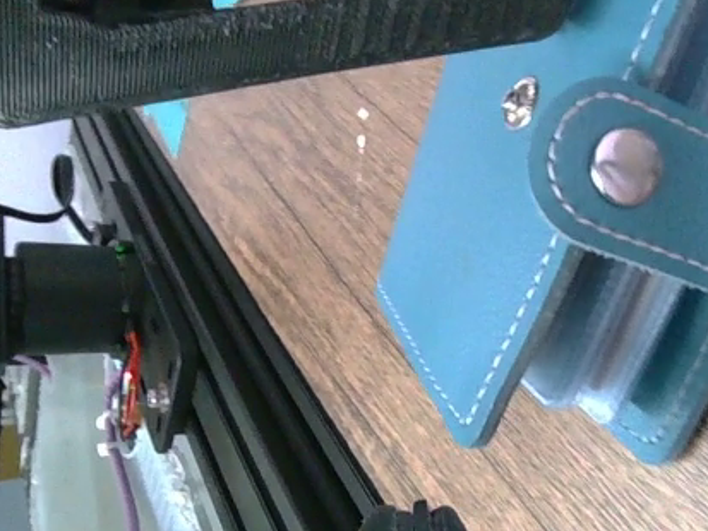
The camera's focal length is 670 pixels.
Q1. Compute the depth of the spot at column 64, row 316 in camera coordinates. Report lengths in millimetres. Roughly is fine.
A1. about 362mm

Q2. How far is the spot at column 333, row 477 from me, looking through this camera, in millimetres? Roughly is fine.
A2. about 229mm

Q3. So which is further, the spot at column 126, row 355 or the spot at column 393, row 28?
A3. the spot at column 126, row 355

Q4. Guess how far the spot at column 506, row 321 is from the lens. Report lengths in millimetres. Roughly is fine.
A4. about 106mm

